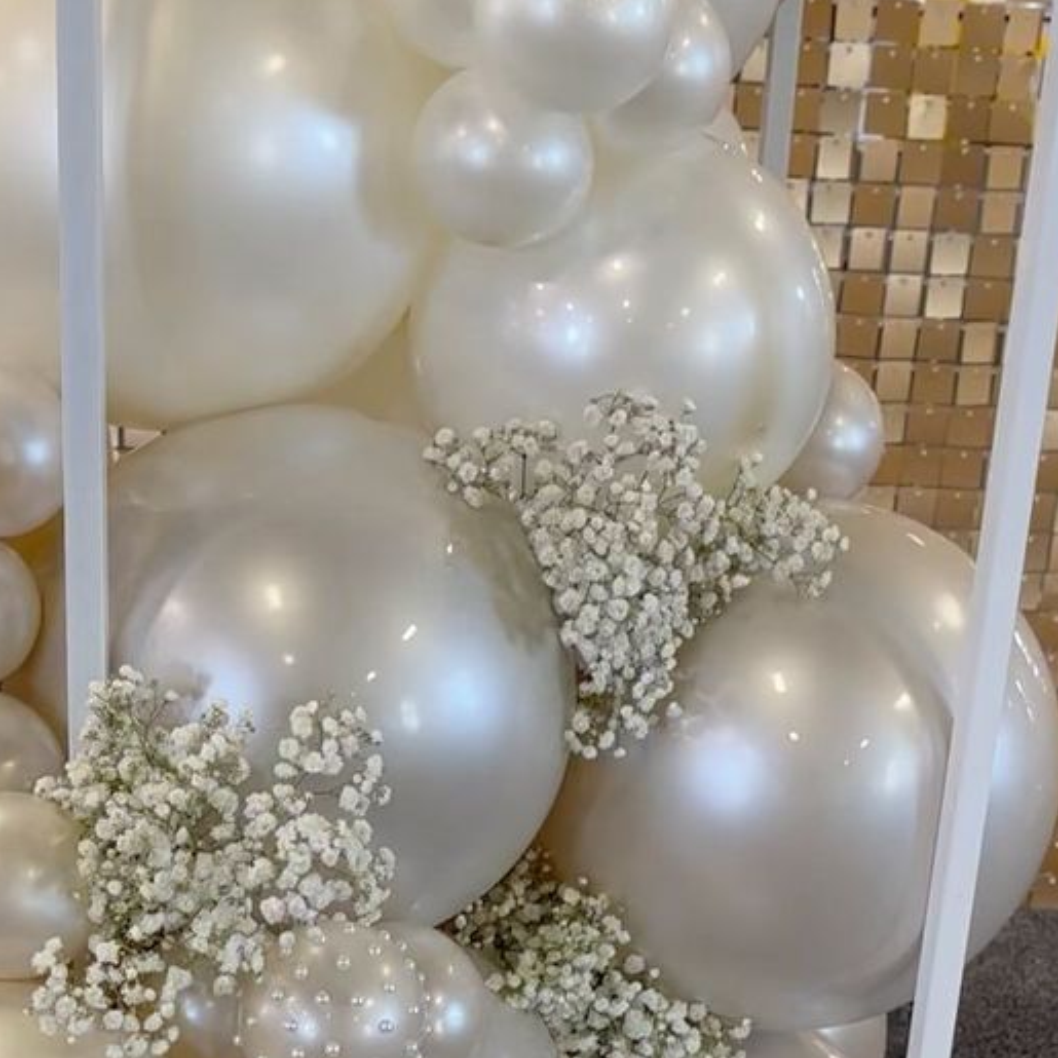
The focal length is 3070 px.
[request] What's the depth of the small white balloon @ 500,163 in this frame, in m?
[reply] Depth: 1.69 m.
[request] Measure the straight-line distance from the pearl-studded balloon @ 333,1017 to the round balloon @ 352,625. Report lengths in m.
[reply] I get 0.22 m.
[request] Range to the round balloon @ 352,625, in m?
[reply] 1.71 m or so.
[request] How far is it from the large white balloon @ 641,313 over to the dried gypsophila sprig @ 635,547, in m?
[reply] Estimated: 0.13 m.
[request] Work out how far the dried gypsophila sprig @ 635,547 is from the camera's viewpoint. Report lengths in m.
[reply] Maybe 1.78 m.
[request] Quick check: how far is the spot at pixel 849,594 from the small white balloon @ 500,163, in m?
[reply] About 0.35 m, straight-line.
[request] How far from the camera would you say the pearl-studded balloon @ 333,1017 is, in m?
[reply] It's about 1.65 m away.
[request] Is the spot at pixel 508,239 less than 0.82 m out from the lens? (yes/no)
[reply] no
